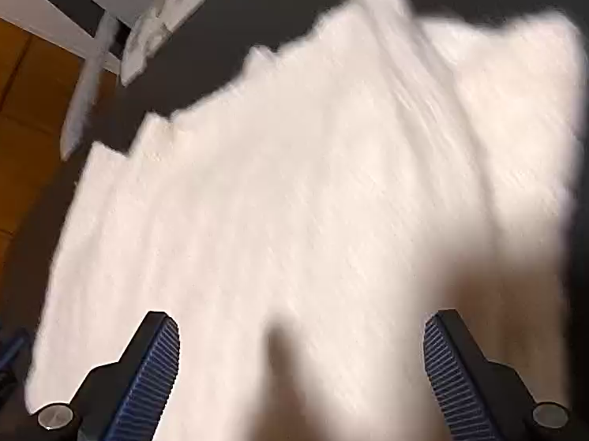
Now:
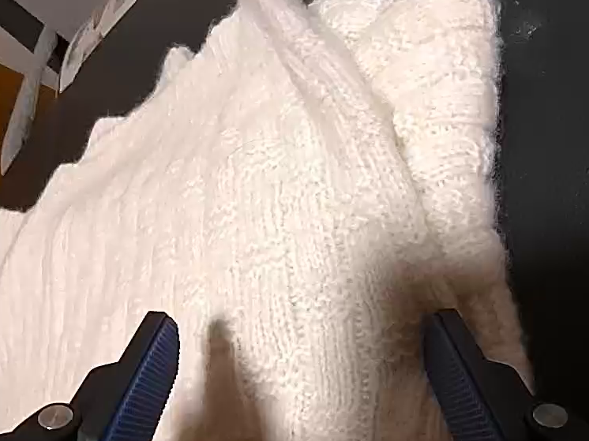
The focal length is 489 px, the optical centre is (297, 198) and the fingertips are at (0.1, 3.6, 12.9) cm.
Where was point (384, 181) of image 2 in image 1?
[471, 219]
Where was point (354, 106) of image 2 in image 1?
[447, 136]
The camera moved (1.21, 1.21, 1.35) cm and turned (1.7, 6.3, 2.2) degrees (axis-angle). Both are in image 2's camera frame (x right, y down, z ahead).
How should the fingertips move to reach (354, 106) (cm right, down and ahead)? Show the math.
Match in image 1: (447, 136)
Lens distortion: small
Corrected for the turn = (447, 136) rotated by (-1.7, -6.3, -2.2) degrees = (387, 148)
Shift in y = 148 − 106 = 42 px
Pixels from centre = 148 − 198 = -50 px
Depth = (focal length × move down − pixels from centre × move ahead) / shift = (489 × 1.21 − (-50) × 1.35) / 42 = (591.69 − (-67.5)) / 42 = 659.19 / 42 = 15.7 cm
Right of the camera = (x − centre x) × depth / focal length = (354 − 297) × 15.7 / 489 = 1.8 cm
Down from the camera = (y − centre y) × depth / focal length = (106 − 198) × 15.7 / 489 = -3.0 cm
From the fingertips = (right, down, depth) − fingertips = (1.8, -3.0, 15.7) − (0.1, 3.6, 12.9) = (1.7, -6.6, 2.8) cm
Between the fingers? no
